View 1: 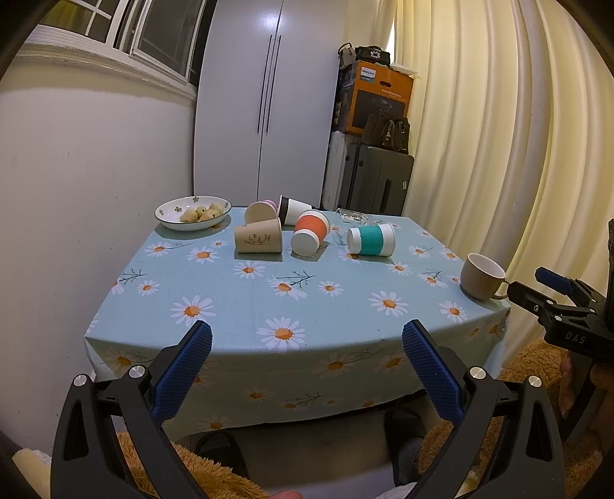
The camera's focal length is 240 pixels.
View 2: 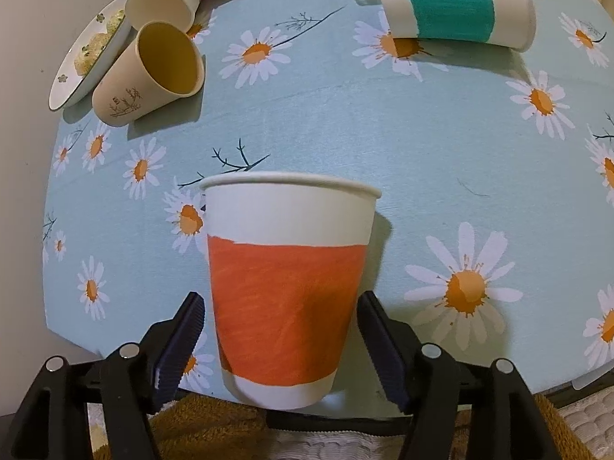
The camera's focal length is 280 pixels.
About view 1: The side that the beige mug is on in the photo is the right.
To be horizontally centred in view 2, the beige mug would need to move right.
